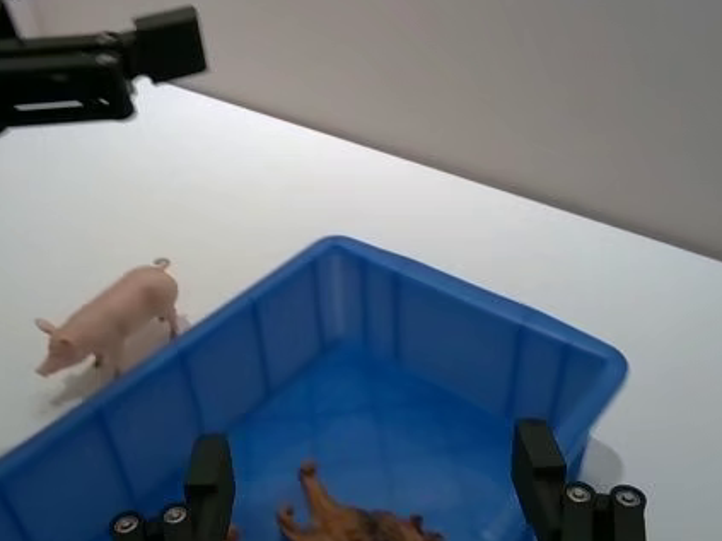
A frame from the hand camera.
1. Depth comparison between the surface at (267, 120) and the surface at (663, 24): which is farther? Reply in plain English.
The surface at (267, 120) is further.
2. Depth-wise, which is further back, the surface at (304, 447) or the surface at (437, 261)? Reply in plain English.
It would be the surface at (437, 261).
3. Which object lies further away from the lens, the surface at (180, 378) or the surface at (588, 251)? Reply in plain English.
Probably the surface at (588, 251).
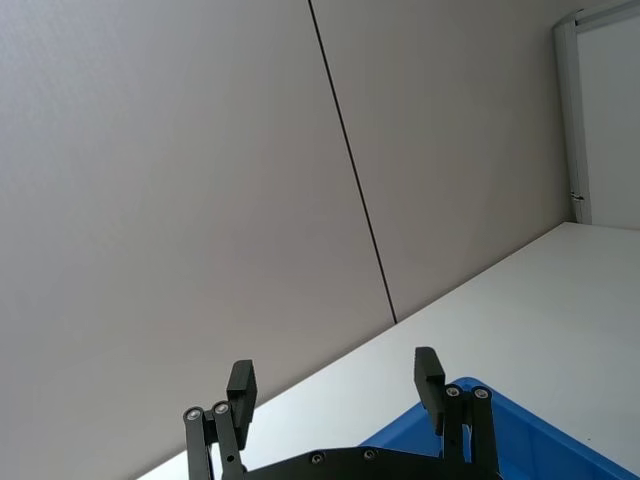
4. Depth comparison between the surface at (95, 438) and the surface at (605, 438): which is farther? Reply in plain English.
The surface at (95, 438) is further.
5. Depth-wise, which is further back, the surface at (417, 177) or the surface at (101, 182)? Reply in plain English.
It would be the surface at (417, 177).
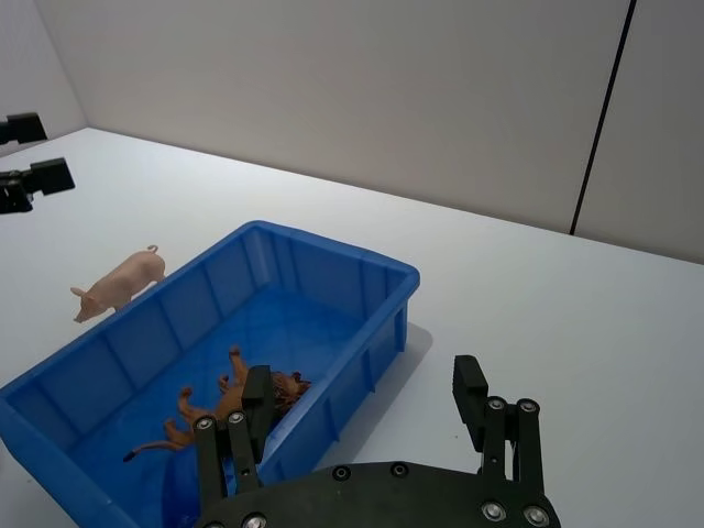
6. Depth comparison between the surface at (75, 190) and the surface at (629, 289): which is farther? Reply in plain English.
The surface at (75, 190) is further.
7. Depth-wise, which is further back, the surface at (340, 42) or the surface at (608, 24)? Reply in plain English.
It would be the surface at (340, 42).
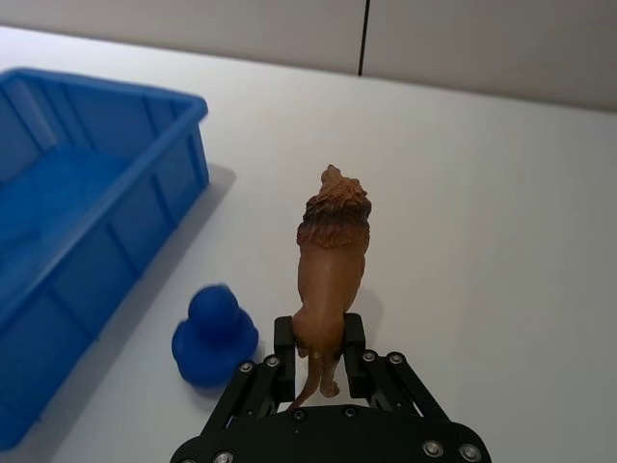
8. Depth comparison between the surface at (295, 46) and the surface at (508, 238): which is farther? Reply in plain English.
The surface at (295, 46) is further.
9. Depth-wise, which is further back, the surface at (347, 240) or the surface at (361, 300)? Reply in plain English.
It would be the surface at (361, 300).
